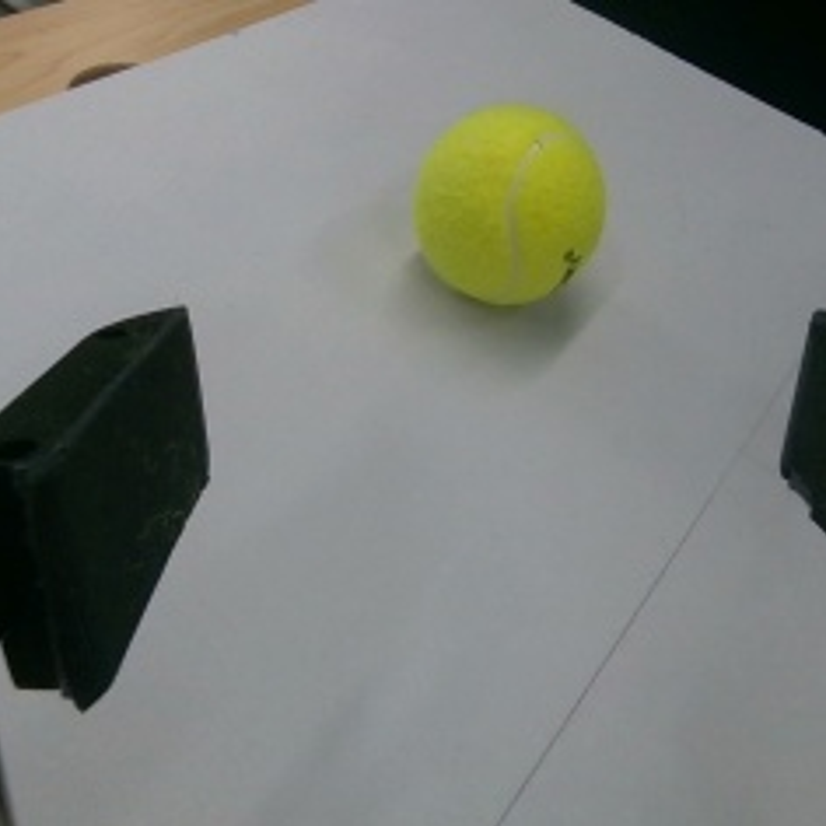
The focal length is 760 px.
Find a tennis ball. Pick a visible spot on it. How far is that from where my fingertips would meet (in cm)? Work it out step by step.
Where the fingertips would meet: pixel (480, 386), depth: about 10.8 cm
Tennis ball: pixel (505, 208), depth: about 23.7 cm
Ahead = object depth - fingertip depth = 23.7 - 10.8 = 12.9 cm
Right of the fingertips: about 1.3 cm
Down from the fingertips: about -6.1 cm
Total distance = sqrt(ahead^2 + right^2 + down^2) = sqrt(12.9^2 + 1.3^2 + (-6.1)^2) = 14.3 cm
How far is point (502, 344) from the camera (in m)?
0.270
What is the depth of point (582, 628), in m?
0.208
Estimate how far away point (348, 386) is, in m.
0.245
